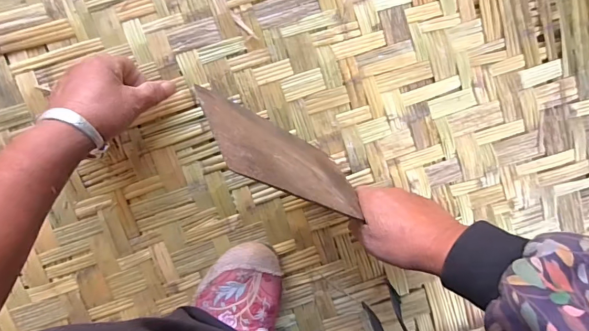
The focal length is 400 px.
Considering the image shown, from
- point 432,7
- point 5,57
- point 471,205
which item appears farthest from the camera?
point 471,205

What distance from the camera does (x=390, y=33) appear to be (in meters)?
0.459

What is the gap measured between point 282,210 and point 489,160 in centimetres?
25.9

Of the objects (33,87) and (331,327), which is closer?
(33,87)

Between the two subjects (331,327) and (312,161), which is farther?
(331,327)

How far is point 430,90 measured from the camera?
477 millimetres

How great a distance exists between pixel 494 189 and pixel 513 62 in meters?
0.154

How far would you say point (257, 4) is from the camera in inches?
16.94

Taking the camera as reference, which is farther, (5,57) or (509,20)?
(509,20)

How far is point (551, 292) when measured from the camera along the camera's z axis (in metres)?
0.274

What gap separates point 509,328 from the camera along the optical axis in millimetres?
287

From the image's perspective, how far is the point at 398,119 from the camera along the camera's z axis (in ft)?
1.562

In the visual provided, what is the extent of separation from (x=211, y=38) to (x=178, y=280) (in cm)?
28.0

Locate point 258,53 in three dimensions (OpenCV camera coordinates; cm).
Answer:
(-4.0, -12.4, 43.6)

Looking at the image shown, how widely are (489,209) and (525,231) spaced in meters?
0.056

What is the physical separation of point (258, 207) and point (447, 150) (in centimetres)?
23.8

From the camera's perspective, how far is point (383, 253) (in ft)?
1.211

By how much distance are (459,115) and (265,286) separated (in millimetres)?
304

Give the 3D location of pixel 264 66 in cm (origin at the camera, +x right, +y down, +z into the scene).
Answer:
(-3.4, -11.1, 44.0)

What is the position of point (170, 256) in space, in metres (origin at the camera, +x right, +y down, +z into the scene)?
(-0.145, 0.105, 0.459)

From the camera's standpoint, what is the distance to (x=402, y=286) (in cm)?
50.5

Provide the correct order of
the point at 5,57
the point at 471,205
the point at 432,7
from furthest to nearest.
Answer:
the point at 471,205 > the point at 432,7 > the point at 5,57

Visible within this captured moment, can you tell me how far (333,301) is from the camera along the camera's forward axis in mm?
495
